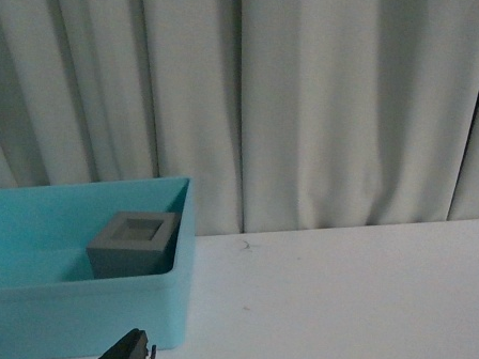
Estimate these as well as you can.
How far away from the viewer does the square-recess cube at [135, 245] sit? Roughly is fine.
477 mm
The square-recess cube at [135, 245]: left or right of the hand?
left
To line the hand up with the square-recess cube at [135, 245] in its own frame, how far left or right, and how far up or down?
left 158 mm; down 177 mm
